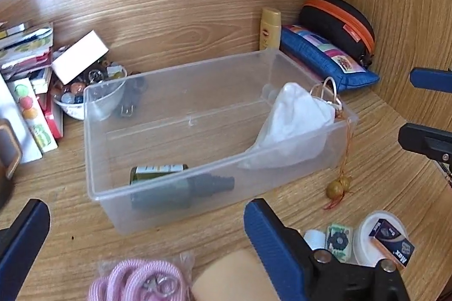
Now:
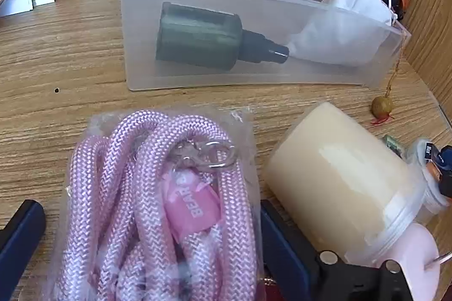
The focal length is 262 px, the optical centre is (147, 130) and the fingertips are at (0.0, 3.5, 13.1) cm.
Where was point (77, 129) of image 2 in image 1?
[90, 266]
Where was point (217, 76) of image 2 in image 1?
[181, 213]
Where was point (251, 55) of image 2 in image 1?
[202, 193]
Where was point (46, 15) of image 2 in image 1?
[53, 164]
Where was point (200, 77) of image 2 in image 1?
[167, 218]
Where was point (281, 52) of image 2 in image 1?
[228, 183]
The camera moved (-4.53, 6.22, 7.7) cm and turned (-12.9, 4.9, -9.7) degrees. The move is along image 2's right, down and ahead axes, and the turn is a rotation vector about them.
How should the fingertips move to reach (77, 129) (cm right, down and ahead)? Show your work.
In image 1: (90, 266)
Lens distortion: too large to triangulate
Estimated depth ≈ 14.6 cm
Right of the camera = (x - centre x) * depth / focal length = (77 - 147) * 14.6 / 262 = -3.9 cm
Down from the camera = (y - centre y) * depth / focal length = (129 - 130) * 14.6 / 262 = -0.1 cm
From the fingertips = (right, down, depth) - fingertips = (-3.9, -0.1, 14.6) - (0.0, 3.5, 13.1) = (-3.9, -3.6, 1.5) cm
Would the fingertips close on that exact spot? no
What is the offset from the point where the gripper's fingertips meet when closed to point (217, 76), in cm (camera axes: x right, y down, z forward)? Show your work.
In image 1: (181, 213)
Lens distortion: too large to triangulate
Estimated depth ≈ 16.6 cm
Right of the camera ≈ 4.6 cm
Down from the camera ≈ -3.6 cm
From the fingertips = (right, down, depth) - fingertips = (4.6, -3.6, 16.6) - (0.0, 3.5, 13.1) = (4.6, -7.1, 3.5) cm
Would the fingertips close on that exact spot? no
